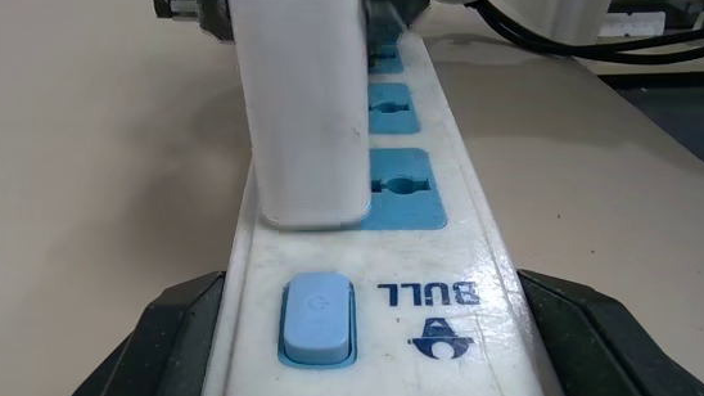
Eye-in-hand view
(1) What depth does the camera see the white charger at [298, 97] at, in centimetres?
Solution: 8.4 centimetres
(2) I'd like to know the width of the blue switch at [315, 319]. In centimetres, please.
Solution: 1.2 centimetres
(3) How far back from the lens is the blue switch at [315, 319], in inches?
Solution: 3.3 inches
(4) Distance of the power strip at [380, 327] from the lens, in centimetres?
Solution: 8.7 centimetres
